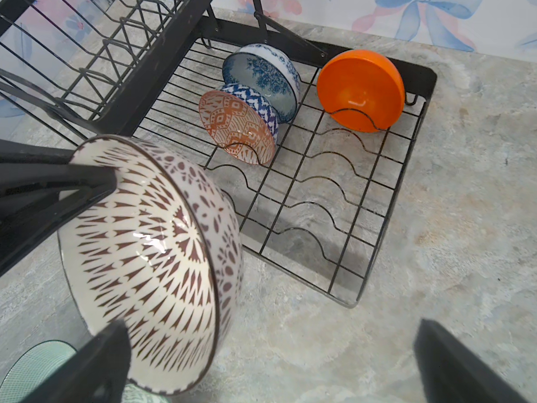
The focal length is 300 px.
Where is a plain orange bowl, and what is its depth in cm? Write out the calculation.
Position in the image: (360, 91)
Edges: (331, 59), (394, 123)
Apparent size = √((394 - 331)² + (123 - 59)²) = 90 px
Real size ≈ 11.1 cm
Distance from the camera = focal length × real size / apparent size = 300 × 11.1 / 90 = 37.0 cm
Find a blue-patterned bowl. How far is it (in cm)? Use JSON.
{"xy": [261, 75], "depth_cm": 45.3}
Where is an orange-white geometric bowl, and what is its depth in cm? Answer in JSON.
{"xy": [234, 122], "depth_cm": 44.0}
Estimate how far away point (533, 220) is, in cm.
34.6
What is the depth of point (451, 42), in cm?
46.0
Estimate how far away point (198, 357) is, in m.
0.137
